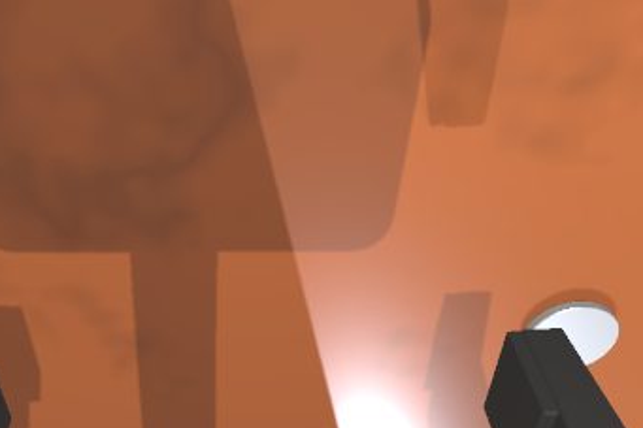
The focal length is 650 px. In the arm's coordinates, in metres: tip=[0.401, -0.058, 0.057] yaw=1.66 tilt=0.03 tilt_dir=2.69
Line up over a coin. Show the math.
Coin: at (581, 327)
Going straight down, the gripper lands at: (240, 281)
Offset right in the picture: about 0.071 m
Offset up in the picture: about -0.014 m
Picture right, in the arm's axes = (cos(yaw), sin(yaw)) = (cos(1.66), sin(1.66)) = (-0.089, 0.996)
Picture up, in the arm's axes = (-sin(yaw), cos(yaw)) = (-0.996, -0.089)
Move = offset right * picture right + offset up * picture up = 0.071 * (-0.089, 0.996) + (-0.014) * (-0.996, -0.089) = (0.008, 0.072) m
Goal = tip + move = (0.401, -0.058) + (0.008, 0.072) = (0.409, 0.014) m
Length of the move = sqrt(0.008^2 + 0.072^2) = 0.072 m
Lined up before moving (within 0.02 m)? 0.072 >= 0.02, so no
